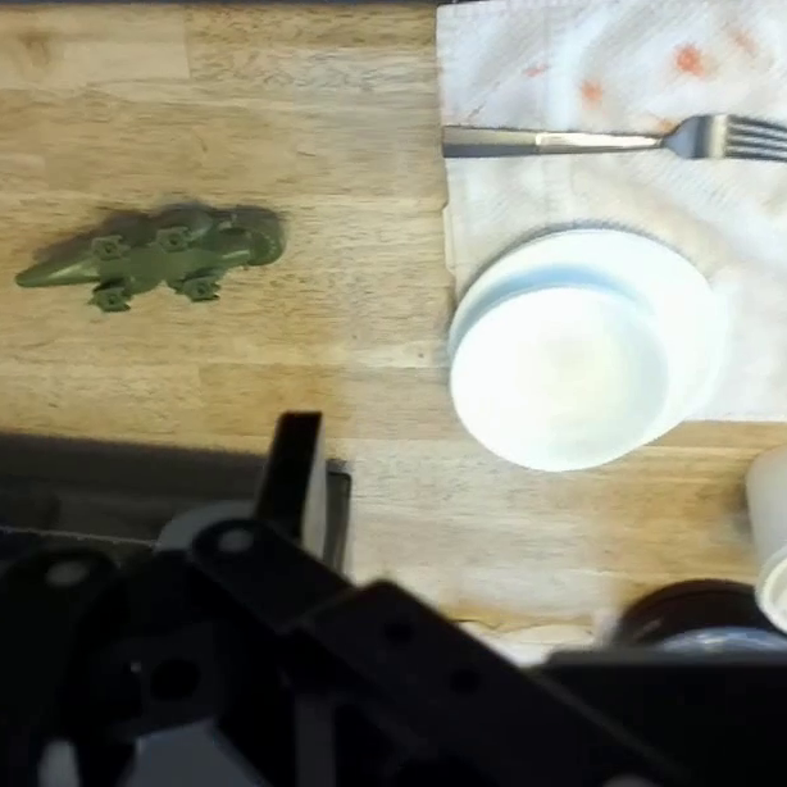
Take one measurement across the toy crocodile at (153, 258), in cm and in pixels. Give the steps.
Real size: about 16.7 cm
Edge pixels: (19, 274), (282, 244)
Apparent size = sqrt((282 - 19)^2 + (274 - 244)^2) = 265 px
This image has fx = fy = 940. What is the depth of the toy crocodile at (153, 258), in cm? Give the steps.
Depth = focal length * real size / apparent size = 940 * 16.7 / 265 = 59.2 cm
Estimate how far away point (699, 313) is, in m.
0.599
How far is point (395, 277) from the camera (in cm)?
60.5
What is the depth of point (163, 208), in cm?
58.9
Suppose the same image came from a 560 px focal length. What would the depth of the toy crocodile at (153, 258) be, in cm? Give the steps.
Depth = focal length * real size / apparent size = 560 * 16.7 / 265 = 35.3 cm
